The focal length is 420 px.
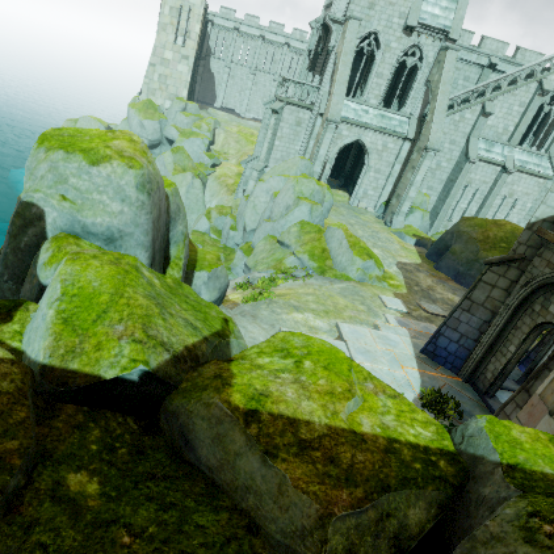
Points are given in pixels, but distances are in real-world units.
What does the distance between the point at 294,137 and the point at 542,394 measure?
28.7m

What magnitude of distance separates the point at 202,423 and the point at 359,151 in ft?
131

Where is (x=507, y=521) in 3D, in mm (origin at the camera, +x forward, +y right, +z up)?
(3232, 1669, -1810)

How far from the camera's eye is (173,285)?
19.4 feet

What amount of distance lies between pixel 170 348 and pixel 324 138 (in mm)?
26573

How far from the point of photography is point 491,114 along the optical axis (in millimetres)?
34334

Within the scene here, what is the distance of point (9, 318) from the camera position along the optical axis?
4638mm

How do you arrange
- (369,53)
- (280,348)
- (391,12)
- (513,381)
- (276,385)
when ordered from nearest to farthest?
1. (276,385)
2. (280,348)
3. (513,381)
4. (391,12)
5. (369,53)

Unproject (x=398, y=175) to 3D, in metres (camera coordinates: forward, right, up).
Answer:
(34.49, 9.05, 7.68)

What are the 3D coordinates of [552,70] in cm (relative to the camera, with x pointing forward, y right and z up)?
(3414, 1929, 1461)

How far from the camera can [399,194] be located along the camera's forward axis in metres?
32.1

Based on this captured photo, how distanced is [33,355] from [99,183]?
3.88 metres

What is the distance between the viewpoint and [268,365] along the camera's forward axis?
4.61 m

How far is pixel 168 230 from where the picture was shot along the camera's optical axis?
9.29 m

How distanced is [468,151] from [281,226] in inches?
728

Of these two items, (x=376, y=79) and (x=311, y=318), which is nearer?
(x=311, y=318)

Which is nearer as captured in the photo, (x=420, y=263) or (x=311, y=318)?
(x=311, y=318)

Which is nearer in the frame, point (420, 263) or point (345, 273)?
point (345, 273)

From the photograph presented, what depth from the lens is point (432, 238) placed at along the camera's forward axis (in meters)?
32.8

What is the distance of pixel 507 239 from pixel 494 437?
24020 mm

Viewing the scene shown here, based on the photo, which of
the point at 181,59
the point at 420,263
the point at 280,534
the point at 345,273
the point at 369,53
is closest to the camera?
the point at 280,534

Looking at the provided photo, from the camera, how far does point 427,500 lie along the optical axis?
12.0 feet

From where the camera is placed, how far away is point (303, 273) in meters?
18.9
